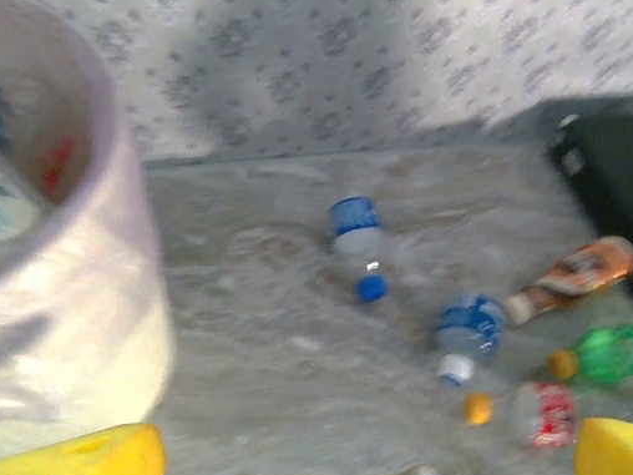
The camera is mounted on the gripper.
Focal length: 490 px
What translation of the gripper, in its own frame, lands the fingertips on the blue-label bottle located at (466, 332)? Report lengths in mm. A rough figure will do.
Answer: It's 101 mm to the right, 200 mm down and 346 mm forward.
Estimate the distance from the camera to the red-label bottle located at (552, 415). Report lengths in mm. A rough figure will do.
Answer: Maybe 455 mm.
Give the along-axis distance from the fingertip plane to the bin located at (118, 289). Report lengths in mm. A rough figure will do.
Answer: It's 155 mm.
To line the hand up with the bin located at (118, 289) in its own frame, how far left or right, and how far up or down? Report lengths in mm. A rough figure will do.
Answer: In gripper coordinates, pointing the fingers straight at the bin located at (118, 289) calls for a shift of 130 mm to the left and 51 mm down.
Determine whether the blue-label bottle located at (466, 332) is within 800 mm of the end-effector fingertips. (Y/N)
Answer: Y
